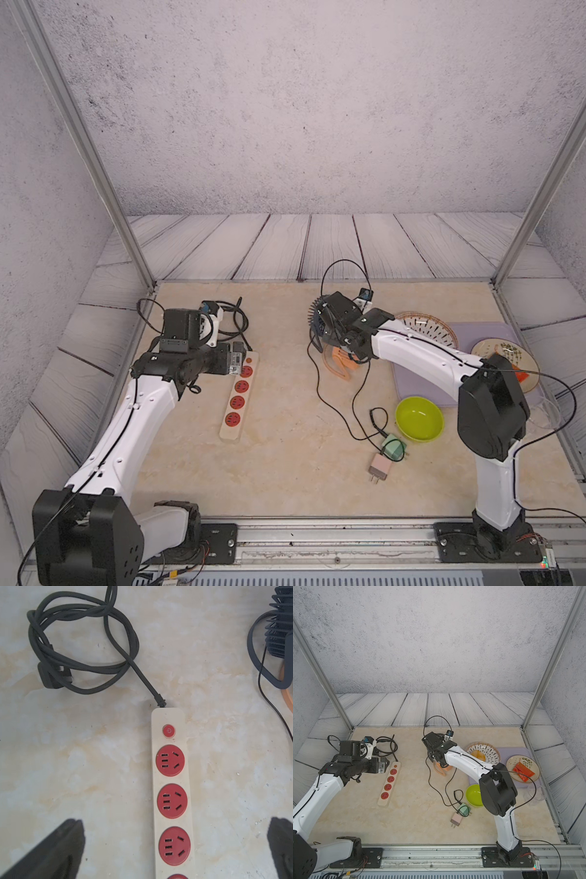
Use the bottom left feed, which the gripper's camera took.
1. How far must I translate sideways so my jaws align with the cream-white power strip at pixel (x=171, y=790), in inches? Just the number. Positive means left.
-0.1
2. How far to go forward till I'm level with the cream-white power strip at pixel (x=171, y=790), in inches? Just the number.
4.3
